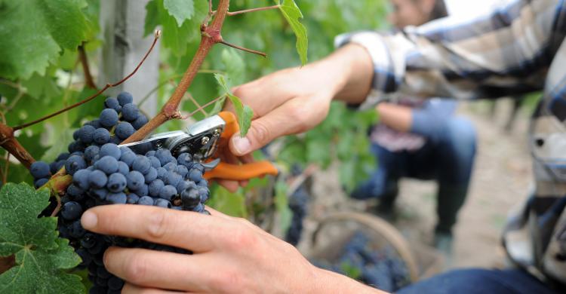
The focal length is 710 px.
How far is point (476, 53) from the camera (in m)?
1.158
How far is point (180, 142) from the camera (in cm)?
77.0
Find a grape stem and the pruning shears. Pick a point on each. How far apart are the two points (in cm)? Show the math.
Grape stem: at (96, 93), depth ≈ 76.5 cm
Pruning shears: at (206, 148), depth ≈ 80.9 cm
Gap in the image plane ≈ 12.8 cm
Depth gap = 80.9 − 76.5 = 4.4 cm
Distance = √(gap in the image plane² + depth gap²) = √(12.8² + 4.4²) = 13.5 cm
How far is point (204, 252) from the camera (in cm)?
68.4
